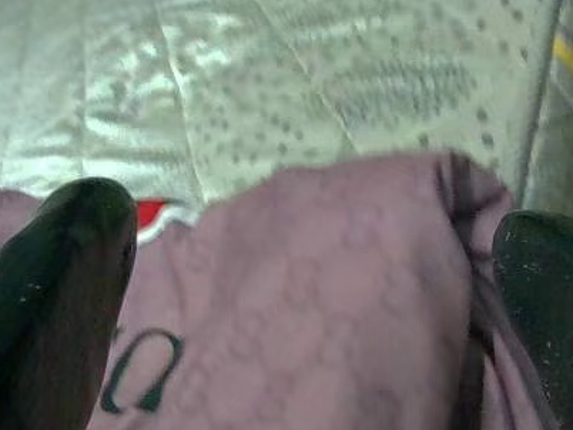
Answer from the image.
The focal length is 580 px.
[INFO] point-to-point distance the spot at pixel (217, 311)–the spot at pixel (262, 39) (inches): 11
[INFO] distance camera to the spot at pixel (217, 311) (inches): 9
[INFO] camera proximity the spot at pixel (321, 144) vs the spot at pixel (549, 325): spot at pixel (549, 325)
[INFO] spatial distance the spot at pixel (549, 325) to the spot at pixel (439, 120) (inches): 9
